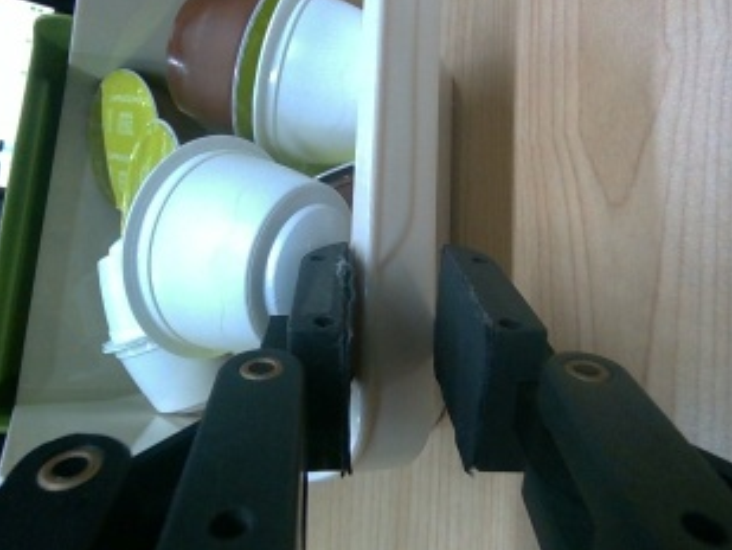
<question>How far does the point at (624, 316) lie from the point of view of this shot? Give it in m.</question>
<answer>Close to 0.115 meters.</answer>
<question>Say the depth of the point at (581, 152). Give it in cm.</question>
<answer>It's about 13.0 centimeters away.</answer>
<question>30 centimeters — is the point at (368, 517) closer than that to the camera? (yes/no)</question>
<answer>yes</answer>
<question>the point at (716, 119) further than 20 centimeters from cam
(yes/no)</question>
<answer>no</answer>
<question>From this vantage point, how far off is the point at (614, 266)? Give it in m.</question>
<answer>Depth: 0.119 meters.</answer>
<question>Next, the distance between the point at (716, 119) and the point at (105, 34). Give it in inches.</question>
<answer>Looks like 7.5 inches.</answer>
